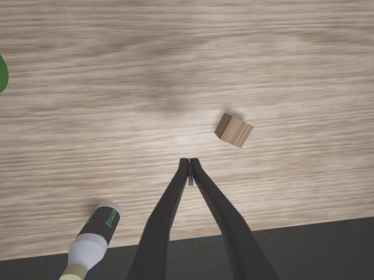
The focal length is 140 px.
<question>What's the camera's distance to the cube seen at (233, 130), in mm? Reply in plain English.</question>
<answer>The distance between the lens and the cube seen at (233, 130) is 239 millimeters.</answer>
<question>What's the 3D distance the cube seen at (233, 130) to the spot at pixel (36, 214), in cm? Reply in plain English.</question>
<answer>The 3D distance between the cube seen at (233, 130) and the spot at pixel (36, 214) comes to 44.8 centimeters.</answer>
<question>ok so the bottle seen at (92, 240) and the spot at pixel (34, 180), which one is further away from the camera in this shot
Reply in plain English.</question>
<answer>Of the two, the bottle seen at (92, 240) and the spot at pixel (34, 180), the farther is the spot at pixel (34, 180).</answer>
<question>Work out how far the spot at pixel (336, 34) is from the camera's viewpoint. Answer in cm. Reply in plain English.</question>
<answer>Along the camera's viewing axis, the spot at pixel (336, 34) is 24.2 centimeters out.</answer>
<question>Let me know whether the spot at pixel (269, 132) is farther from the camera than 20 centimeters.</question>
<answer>Yes.</answer>
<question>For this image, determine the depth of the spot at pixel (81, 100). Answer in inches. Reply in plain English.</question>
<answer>The spot at pixel (81, 100) appears at a camera distance of 9.7 inches.</answer>
